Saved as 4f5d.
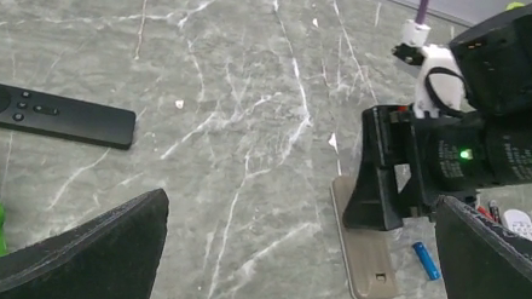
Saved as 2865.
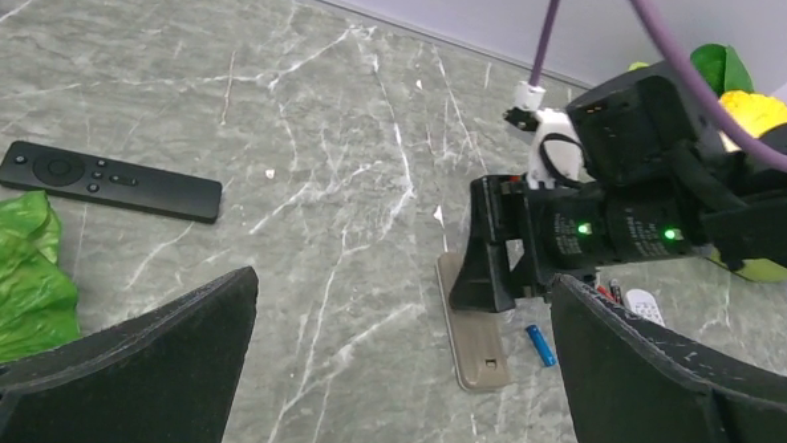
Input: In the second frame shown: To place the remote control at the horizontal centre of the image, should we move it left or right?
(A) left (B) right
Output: B
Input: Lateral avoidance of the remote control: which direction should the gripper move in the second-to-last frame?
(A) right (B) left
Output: A
